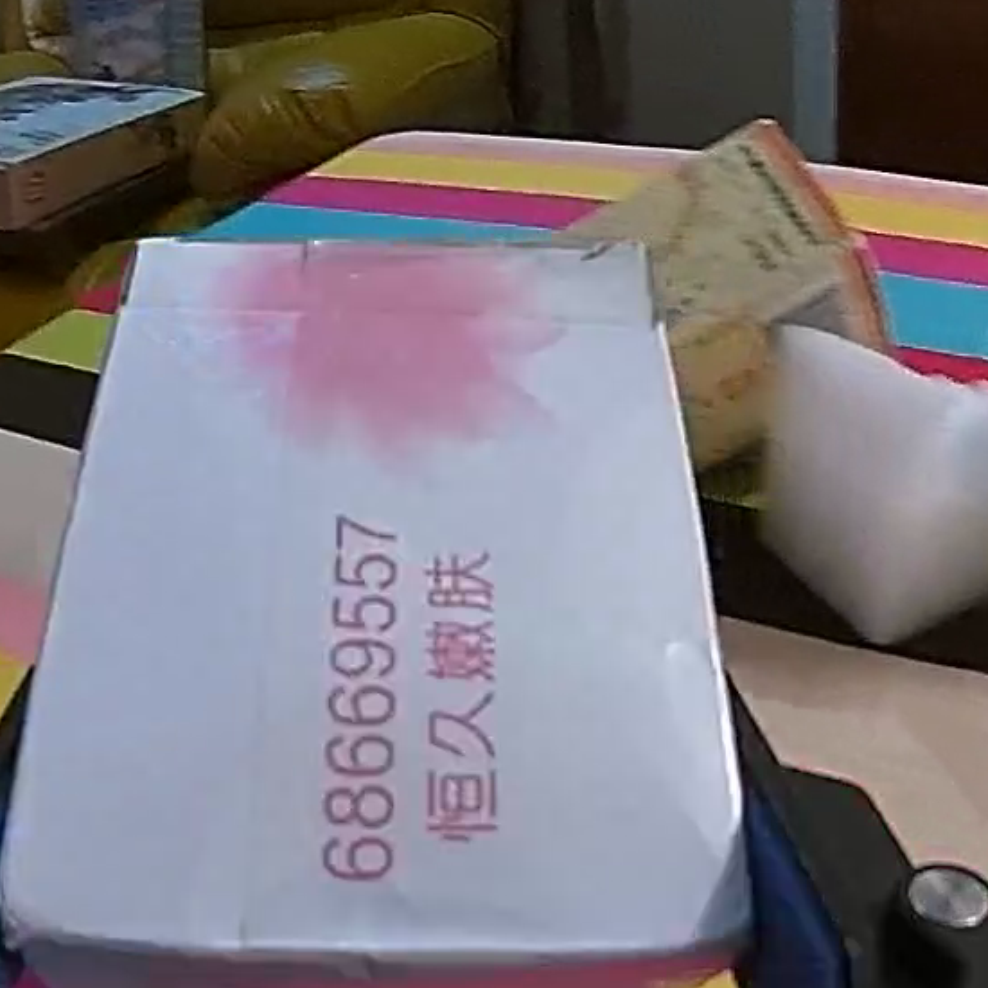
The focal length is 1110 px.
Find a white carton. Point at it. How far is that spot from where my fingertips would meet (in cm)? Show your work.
Where the fingertips would meet: pixel (386, 718), depth ≈ 12.9 cm
White carton: pixel (381, 613), depth ≈ 10.3 cm
Ahead = object depth − fingertip depth = 10.3 − 12.9 = -2.6 cm
Right of the fingertips ≈ -0.1 cm
Down from the fingertips ≈ -1.8 cm
Distance = √(ahead² + right² + down²) = √((-2.6)² + (-0.1)² + (-1.8)²) = 3.2 cm
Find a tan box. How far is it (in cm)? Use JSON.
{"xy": [758, 290], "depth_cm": 23.6}
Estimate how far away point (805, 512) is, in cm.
24.3
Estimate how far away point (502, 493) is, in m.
0.113
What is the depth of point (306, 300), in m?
0.129
